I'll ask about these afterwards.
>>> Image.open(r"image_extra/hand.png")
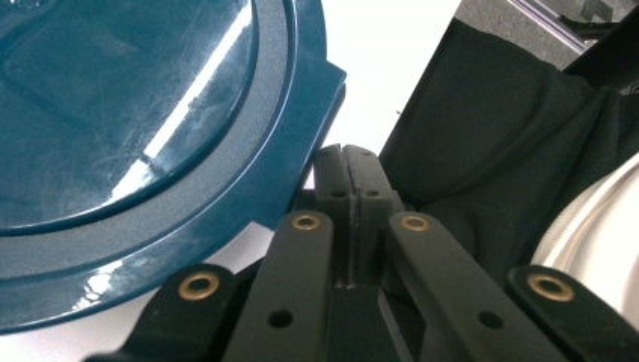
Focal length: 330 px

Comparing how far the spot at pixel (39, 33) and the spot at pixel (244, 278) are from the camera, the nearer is the spot at pixel (244, 278).
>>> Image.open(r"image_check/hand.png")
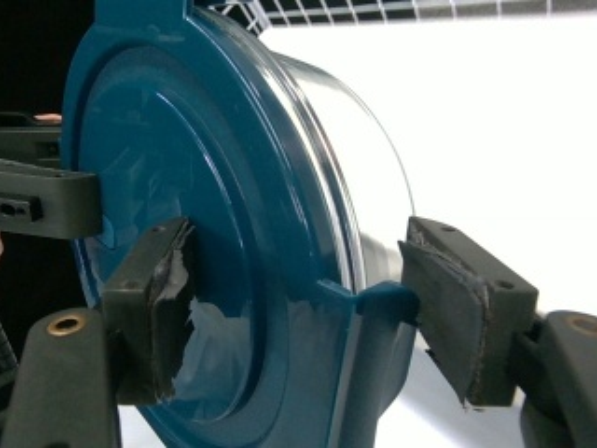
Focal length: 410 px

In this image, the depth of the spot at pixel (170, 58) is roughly nine centimetres.
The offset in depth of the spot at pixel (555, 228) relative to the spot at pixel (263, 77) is twenty-seven centimetres.
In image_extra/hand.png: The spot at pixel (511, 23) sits one hundred four centimetres from the camera.
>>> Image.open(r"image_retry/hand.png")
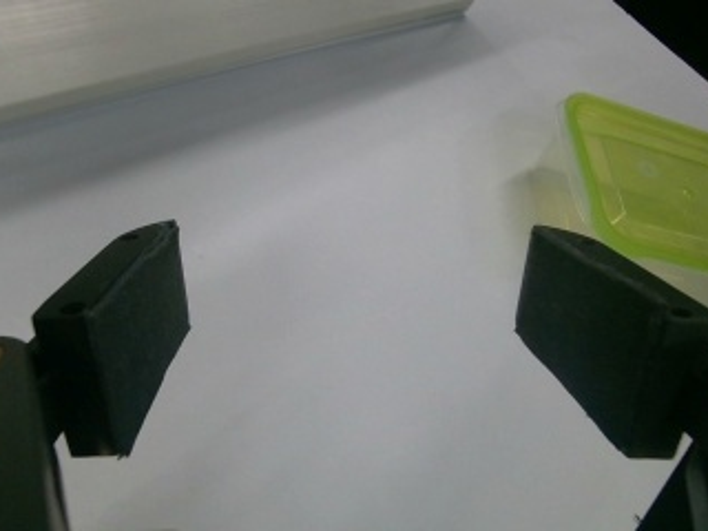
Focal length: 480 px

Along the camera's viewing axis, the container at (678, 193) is twenty-eight centimetres out.
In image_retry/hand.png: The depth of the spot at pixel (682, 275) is thirty-two centimetres.
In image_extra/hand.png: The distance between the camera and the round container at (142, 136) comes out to twelve centimetres.
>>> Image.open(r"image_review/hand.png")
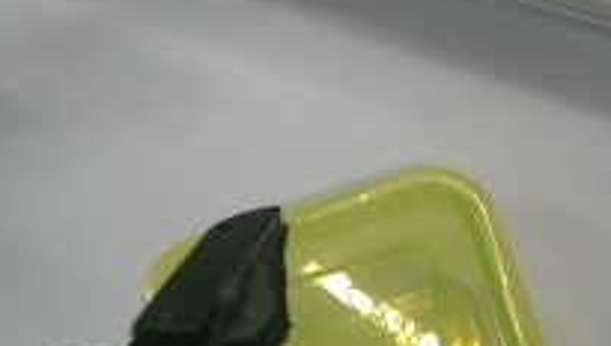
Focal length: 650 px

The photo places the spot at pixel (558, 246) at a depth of twenty-three centimetres.
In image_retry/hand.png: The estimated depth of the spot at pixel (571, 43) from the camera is forty-three centimetres.
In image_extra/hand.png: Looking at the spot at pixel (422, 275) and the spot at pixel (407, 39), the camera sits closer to the spot at pixel (422, 275).
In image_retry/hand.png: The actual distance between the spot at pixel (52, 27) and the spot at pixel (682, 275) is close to thirty-nine centimetres.
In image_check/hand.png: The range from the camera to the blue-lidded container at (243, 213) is eight centimetres.
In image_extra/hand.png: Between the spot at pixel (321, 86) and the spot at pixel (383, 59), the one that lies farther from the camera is the spot at pixel (383, 59).
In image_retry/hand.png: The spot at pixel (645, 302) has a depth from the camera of eight centimetres.
